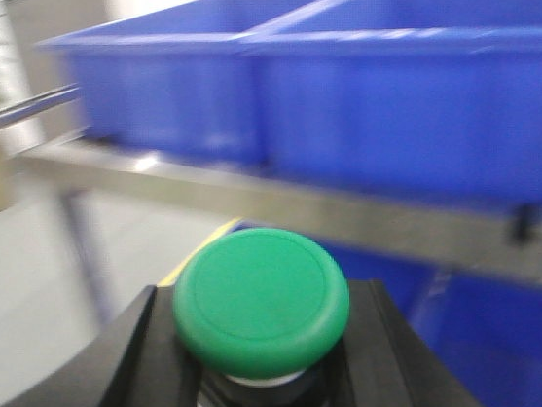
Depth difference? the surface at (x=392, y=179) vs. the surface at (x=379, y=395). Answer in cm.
44.9 centimetres.

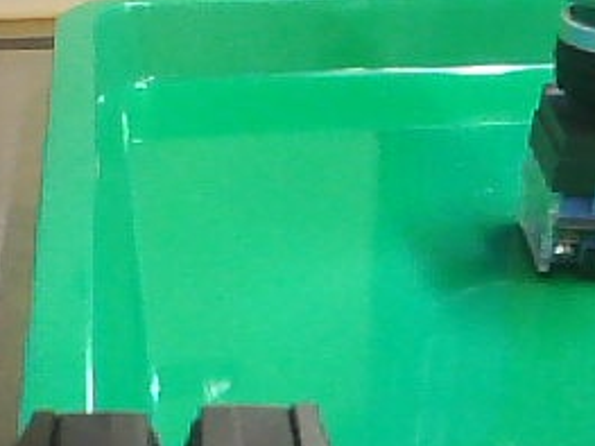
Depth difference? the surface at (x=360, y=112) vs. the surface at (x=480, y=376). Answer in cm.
13.8 centimetres.

